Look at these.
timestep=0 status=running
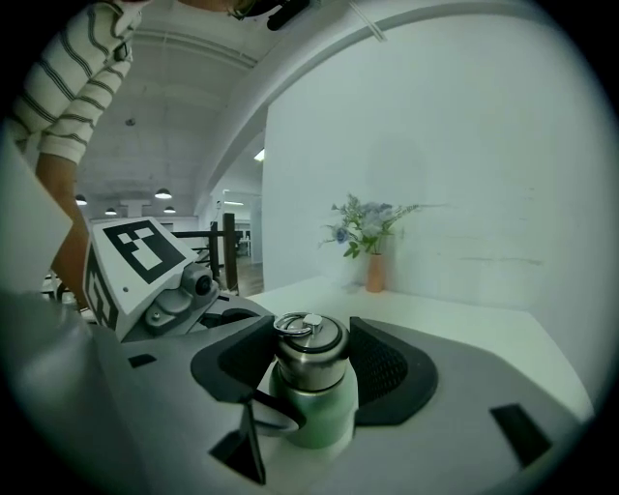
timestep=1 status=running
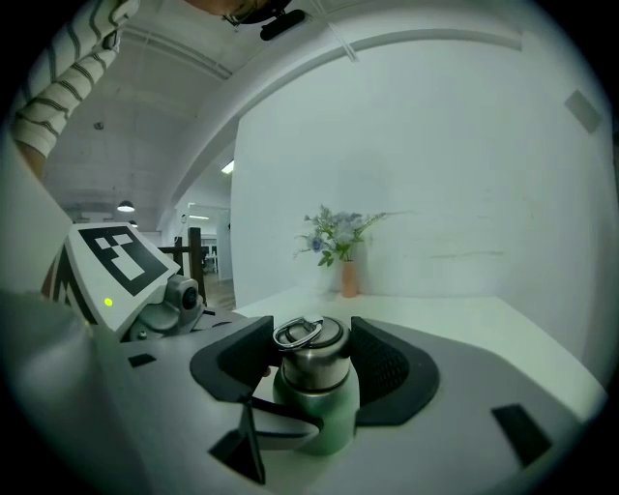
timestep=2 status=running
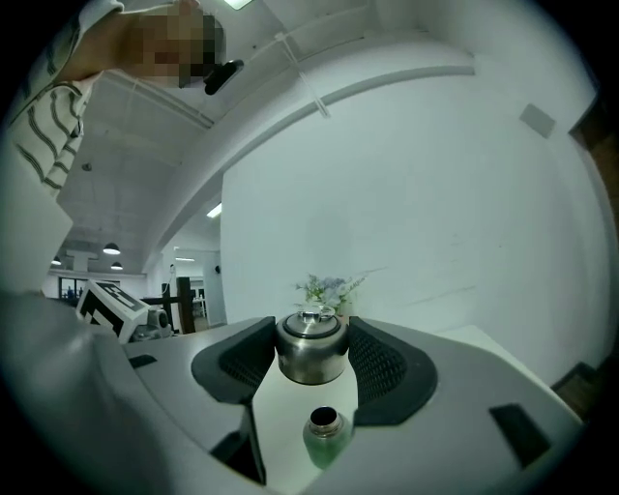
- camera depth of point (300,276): 0.689m
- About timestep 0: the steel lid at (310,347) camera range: 0.084m
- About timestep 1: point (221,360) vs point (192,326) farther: Point (192,326)
